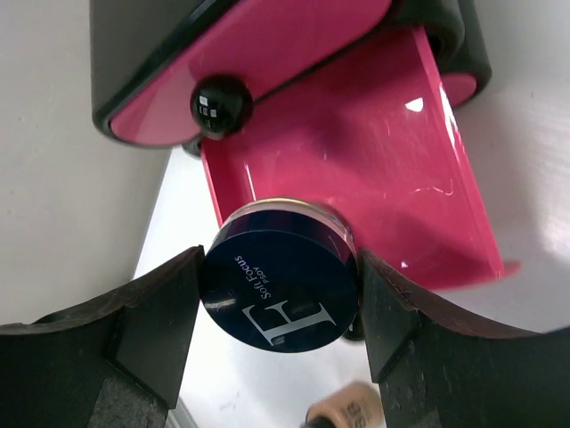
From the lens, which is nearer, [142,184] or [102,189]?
[102,189]

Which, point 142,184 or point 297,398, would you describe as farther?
point 142,184

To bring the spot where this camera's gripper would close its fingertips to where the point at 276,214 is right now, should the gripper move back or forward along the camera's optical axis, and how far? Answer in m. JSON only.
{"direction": "back", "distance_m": 0.019}

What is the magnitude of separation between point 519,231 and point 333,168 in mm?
121

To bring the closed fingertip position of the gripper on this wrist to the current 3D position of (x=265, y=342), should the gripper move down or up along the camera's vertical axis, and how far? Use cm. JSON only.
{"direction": "down", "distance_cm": 3.4}

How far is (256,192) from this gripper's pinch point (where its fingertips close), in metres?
0.122

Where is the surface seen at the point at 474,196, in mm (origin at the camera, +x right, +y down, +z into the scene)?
(80, -7, 152)

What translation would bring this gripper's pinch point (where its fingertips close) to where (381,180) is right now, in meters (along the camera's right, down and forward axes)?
(0.056, -0.037, 0.050)

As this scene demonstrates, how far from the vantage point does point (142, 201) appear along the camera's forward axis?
21.55 inches

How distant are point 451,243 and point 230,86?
129 millimetres

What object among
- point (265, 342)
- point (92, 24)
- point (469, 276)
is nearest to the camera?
point (265, 342)

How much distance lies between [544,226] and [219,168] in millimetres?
216

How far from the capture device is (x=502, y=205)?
220mm

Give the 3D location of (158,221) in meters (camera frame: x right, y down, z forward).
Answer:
(-0.193, 0.014, 0.499)

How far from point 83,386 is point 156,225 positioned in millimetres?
466

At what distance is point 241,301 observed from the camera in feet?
0.437

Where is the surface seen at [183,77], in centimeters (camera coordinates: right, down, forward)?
(-5.0, -6.2, 16.0)

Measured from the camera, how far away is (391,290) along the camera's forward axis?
96mm

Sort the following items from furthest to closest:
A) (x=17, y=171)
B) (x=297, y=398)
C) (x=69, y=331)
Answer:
(x=17, y=171) > (x=297, y=398) > (x=69, y=331)

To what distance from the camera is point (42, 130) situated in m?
0.422

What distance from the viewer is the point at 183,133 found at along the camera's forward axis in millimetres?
217

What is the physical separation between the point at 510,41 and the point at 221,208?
0.223 metres

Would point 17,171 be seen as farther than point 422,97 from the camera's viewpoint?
Yes

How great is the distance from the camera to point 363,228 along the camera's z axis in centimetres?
20.6

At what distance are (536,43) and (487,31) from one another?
32 millimetres

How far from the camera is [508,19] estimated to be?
22.4cm

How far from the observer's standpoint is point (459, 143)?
0.154 meters
